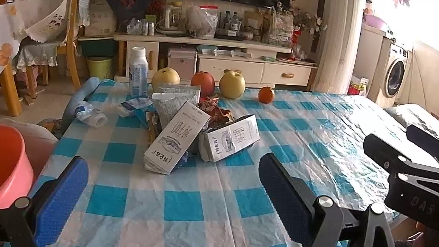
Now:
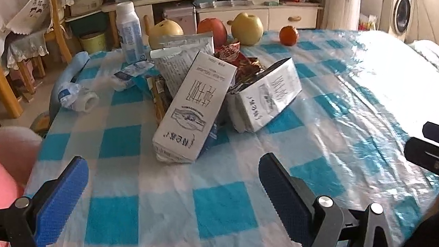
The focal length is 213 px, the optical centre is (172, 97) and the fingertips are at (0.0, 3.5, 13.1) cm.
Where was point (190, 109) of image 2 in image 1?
[172, 139]
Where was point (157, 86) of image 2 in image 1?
[152, 119]
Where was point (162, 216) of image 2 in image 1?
[141, 203]
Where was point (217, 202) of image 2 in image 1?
[179, 201]
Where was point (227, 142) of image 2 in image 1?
[194, 166]
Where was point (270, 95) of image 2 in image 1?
[231, 139]
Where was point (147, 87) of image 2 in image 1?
[145, 119]
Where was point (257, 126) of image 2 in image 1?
[217, 158]
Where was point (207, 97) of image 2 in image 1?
[185, 133]
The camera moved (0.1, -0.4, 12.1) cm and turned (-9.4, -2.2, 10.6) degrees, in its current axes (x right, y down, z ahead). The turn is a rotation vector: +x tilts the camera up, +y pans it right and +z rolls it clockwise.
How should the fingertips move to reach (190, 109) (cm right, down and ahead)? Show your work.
Same point in image 1: (172, 139)
Lens distortion: small
With the camera's turn undone = (172, 139) rotated by (9.4, 2.2, -10.6) degrees = (184, 102)
Shift in y = 102 - 109 = -7 px, too small to triangulate
Estimated depth ~ 23.9 cm
Right of the camera = (x - centre x) * depth / focal length = (190 - 172) * 23.9 / 213 = 2.0 cm
Down from the camera = (y - centre y) * depth / focal length = (109 - 97) * 23.9 / 213 = 1.3 cm
Offset = (right, down, depth) - fingertips = (2.0, 1.3, 23.9) - (0.0, 3.5, 13.1) = (2.0, -2.2, 10.8) cm
Would the fingertips close on that exact spot? no
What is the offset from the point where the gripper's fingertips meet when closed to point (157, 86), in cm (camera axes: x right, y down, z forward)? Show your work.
Same point in image 1: (152, 119)
Lens distortion: small
With the camera's turn undone = (152, 119) rotated by (9.4, 2.2, -10.6) degrees = (161, 87)
Shift in x = 161 - 157 = 4 px, too small to triangulate
Estimated depth ~ 31.3 cm
Right of the camera = (x - centre x) * depth / focal length = (157 - 172) * 31.3 / 213 = -2.2 cm
Down from the camera = (y - centre y) * depth / focal length = (86 - 97) * 31.3 / 213 = -1.6 cm
Offset = (right, down, depth) - fingertips = (-2.2, -1.6, 31.3) - (0.0, 3.5, 13.1) = (-2.2, -5.1, 18.2) cm
Would the fingertips close on that exact spot? no
